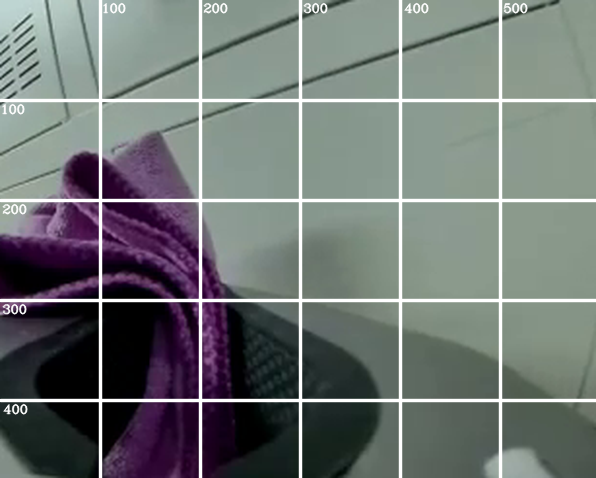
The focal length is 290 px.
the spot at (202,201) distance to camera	15 centimeters
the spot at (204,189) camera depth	15 centimeters
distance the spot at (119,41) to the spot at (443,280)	22 centimeters
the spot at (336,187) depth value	14 centimeters
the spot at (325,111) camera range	13 centimeters
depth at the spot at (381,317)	17 centimeters
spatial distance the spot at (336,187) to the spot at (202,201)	7 centimeters
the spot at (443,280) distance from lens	16 centimeters
